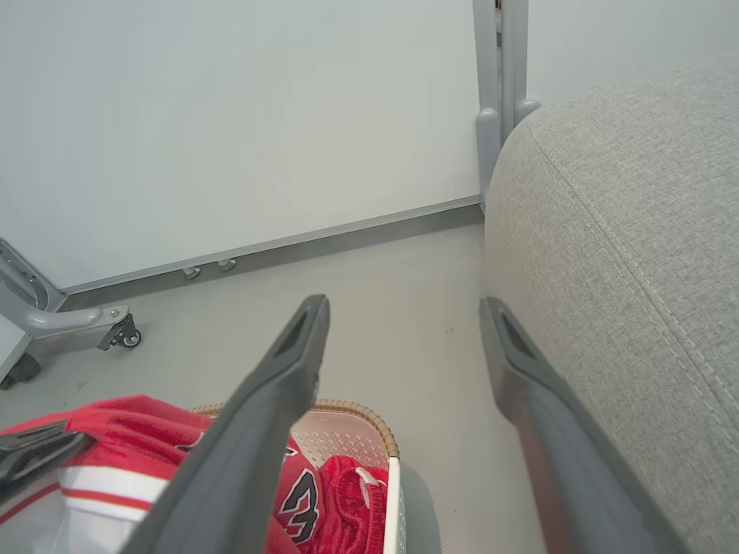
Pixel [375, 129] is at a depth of 617 mm.
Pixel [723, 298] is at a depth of 153 mm.
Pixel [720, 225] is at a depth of 171 mm.
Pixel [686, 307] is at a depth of 162 mm.
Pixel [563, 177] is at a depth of 266 mm.
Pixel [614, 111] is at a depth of 275 mm.
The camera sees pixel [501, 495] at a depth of 401 mm.
